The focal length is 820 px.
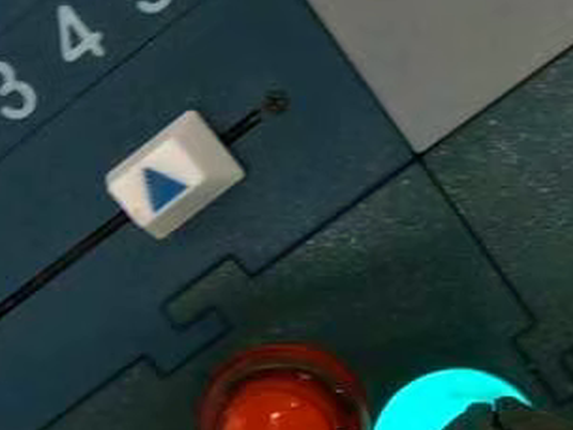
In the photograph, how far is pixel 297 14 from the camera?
14.0cm

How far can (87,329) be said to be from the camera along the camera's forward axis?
15.3 cm

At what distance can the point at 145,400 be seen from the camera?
0.506ft

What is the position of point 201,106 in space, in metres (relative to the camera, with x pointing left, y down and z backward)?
(0.013, -0.018, -0.144)

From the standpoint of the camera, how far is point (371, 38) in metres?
0.139

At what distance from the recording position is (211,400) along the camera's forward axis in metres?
0.149

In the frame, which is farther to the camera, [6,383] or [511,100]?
[6,383]

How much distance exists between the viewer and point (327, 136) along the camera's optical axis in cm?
14.2

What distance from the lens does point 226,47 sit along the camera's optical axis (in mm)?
142

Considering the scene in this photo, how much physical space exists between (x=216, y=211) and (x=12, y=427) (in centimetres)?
5.7

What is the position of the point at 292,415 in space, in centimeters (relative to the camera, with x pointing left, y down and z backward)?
(-0.1, 3.5, -14.2)

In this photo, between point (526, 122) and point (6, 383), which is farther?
point (6, 383)

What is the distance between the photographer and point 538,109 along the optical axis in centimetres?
13.6

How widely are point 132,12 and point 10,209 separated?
0.040 m

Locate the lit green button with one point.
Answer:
(431, 415)

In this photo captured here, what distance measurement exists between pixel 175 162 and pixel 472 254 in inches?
2.06
